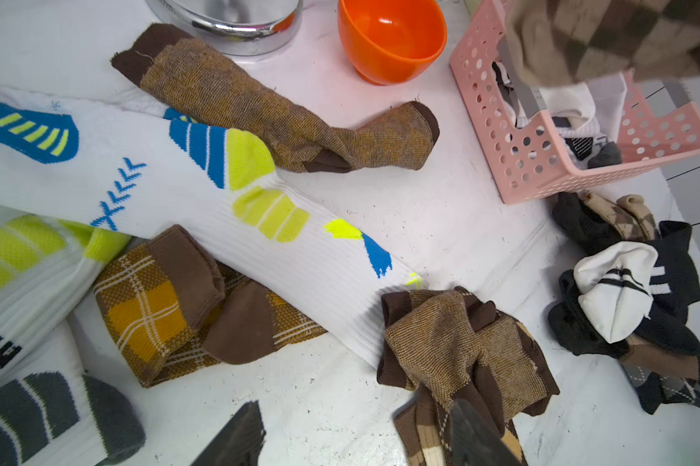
To move the brown sock at (171, 63) off the picture by the shortest route, should it be slid right or left?
[1] right
[2] left
Answer: 2
Is nudging the brown sock at (171, 63) to the right in the camera frame the way to close the gap between it and the gripper?
[1] yes
[2] no
Answer: 1
